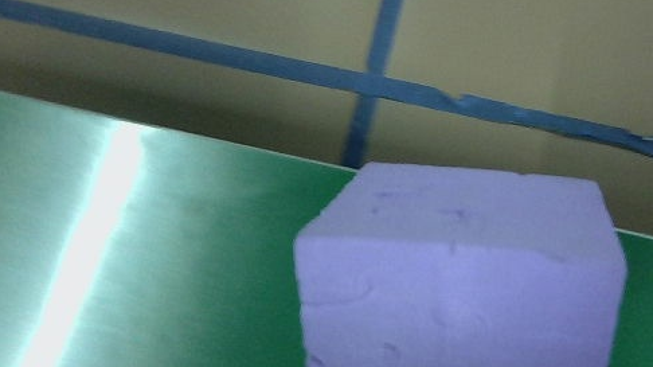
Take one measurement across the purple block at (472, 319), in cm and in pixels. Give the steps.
True span ~ 5.7 cm
Endpoints: (301, 319), (617, 319)
Apparent span = 617 - 301 = 316 px
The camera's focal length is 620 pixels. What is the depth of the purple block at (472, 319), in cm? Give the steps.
Distance = focal length * true span / apparent span = 620 * 5.7 / 316 = 11.2 cm
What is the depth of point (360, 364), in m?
0.119
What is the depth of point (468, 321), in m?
0.112
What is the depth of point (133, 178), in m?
0.220
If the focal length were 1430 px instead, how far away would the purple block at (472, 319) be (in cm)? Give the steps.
Distance = focal length * true span / apparent span = 1430 * 5.7 / 316 = 25.8 cm
